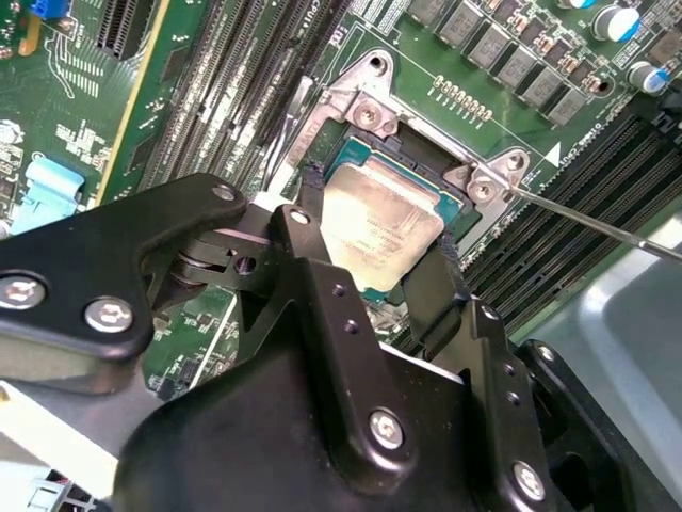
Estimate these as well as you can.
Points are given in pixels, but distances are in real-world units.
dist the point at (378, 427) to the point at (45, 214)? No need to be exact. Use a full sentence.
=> Between the point at (378, 427) and the point at (45, 214), the distance is 6 inches.
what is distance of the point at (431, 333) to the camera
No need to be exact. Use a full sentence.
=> The point at (431, 333) sits 5 inches from the camera.
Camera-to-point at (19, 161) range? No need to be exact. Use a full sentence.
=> The image puts the point at (19, 161) at a depth of 6 inches.
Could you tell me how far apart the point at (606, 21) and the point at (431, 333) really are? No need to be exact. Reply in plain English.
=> Straight-line distance, the point at (606, 21) to the point at (431, 333): 4 inches.
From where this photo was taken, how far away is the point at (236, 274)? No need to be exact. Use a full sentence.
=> The distance from the camera to the point at (236, 274) is 4 inches.
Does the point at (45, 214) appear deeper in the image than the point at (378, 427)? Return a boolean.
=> true
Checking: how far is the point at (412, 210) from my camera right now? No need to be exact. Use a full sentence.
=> Relative to the camera, the point at (412, 210) sits at a depth of 6 inches.
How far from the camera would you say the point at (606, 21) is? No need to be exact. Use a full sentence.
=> The point at (606, 21) appears at a camera distance of 4 inches.
